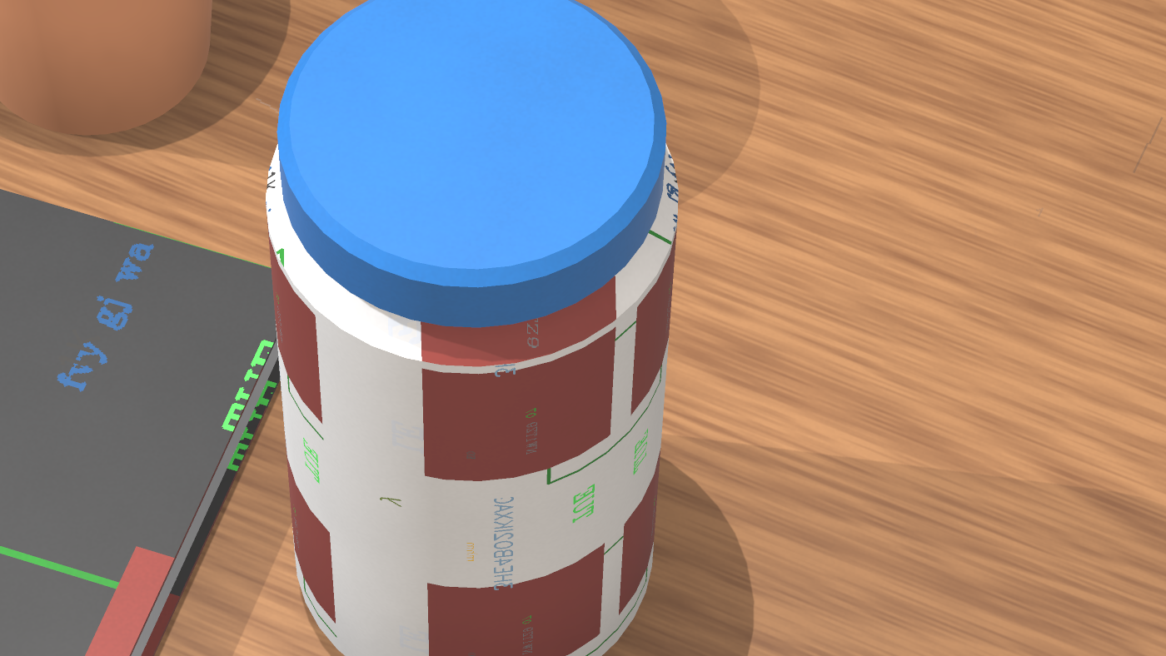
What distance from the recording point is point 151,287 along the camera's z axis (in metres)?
0.717

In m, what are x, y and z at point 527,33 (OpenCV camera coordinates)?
(-0.009, -0.047, 0.598)

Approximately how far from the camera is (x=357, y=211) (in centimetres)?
57.8

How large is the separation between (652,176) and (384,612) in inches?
4.47

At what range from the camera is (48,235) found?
723mm

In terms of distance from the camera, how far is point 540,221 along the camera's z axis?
57.8 cm

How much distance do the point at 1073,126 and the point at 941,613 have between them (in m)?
0.119

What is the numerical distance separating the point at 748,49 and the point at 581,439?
0.583ft

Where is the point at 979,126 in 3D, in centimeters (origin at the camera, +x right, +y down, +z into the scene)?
(8.1, -4.1, 76.2)

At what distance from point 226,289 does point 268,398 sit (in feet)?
0.074

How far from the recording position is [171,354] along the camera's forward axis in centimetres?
70.8

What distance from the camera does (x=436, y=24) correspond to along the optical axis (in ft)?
1.966

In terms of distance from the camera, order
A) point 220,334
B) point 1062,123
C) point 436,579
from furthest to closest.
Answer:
point 1062,123 → point 220,334 → point 436,579

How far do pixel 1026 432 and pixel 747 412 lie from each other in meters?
0.054

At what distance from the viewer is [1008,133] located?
761mm

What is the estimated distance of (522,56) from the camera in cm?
59.6

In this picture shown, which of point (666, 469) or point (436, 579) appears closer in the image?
point (436, 579)

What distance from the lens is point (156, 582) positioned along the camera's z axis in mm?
680

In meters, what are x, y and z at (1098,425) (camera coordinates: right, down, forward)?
(0.099, 0.019, 0.722)

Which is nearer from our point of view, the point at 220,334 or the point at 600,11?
the point at 220,334

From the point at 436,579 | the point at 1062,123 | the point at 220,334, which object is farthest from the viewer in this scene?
the point at 1062,123

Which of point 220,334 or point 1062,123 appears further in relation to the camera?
point 1062,123

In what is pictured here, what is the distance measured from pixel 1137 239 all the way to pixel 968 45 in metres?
0.058
